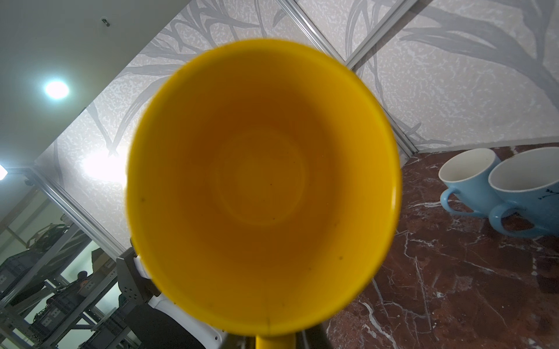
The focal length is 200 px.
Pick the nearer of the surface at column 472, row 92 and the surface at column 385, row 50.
The closer one is the surface at column 472, row 92.
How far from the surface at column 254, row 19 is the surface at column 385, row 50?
46.6 centimeters
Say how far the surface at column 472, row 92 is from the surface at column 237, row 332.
About 68.2 centimeters apart.
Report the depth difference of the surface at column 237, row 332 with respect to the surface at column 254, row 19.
I'd say -65.8 centimeters.
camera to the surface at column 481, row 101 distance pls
Close to 47.0 centimeters.
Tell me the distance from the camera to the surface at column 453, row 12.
Around 39.7 centimeters.
